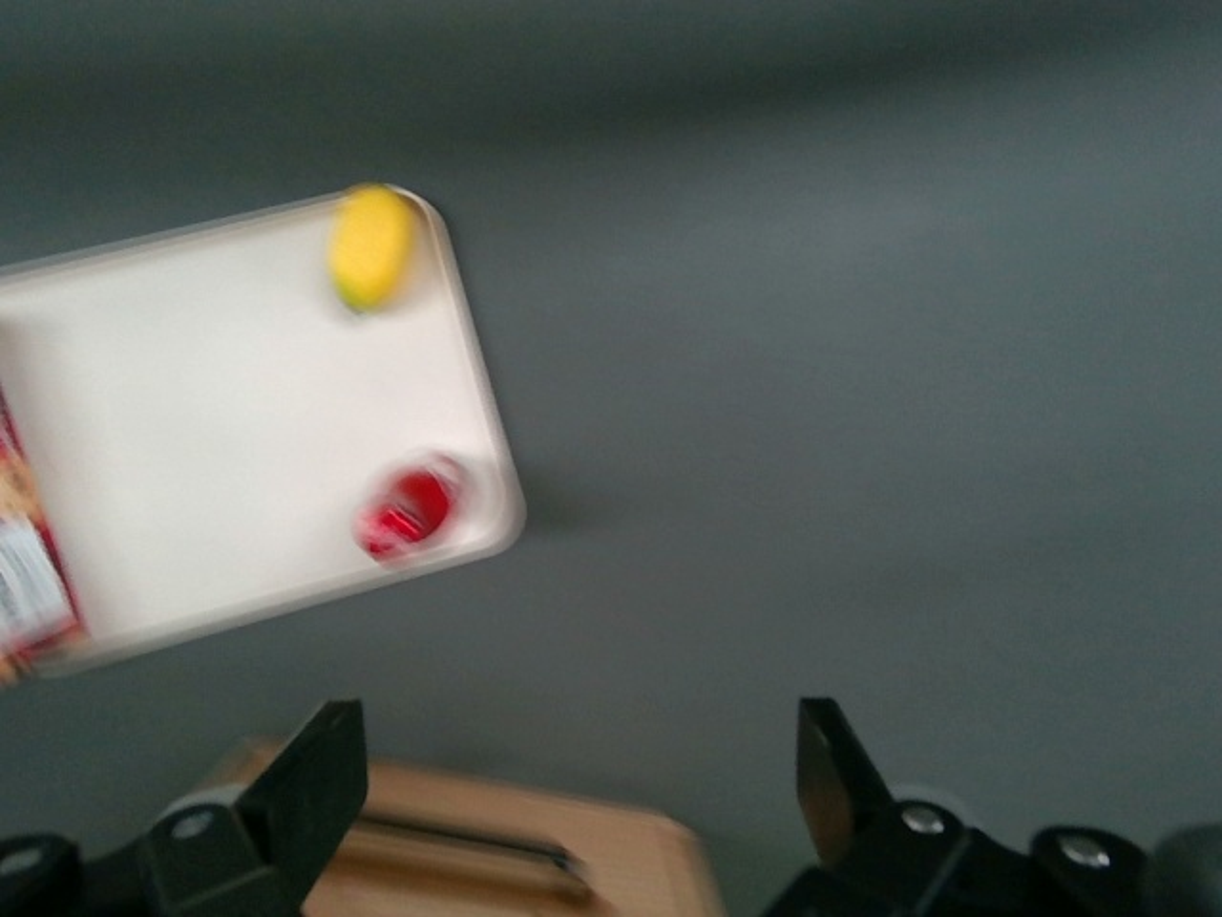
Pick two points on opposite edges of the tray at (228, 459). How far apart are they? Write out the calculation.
Real size ≈ 28.6 cm
Opposite edges: (179, 231), (268, 616)
Apparent size = sqrt((268 - 179)^2 + (616 - 231)^2) = 395 px
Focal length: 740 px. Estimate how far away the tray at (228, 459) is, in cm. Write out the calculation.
Depth = focal length * real size / apparent size = 740 * 28.6 / 395 = 53.6 cm
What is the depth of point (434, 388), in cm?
54.8
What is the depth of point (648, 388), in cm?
55.7
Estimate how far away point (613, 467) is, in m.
0.56
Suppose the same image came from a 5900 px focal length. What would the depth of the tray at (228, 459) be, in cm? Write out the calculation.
Depth = focal length * real size / apparent size = 5900 * 28.6 / 395 = 427.2 cm
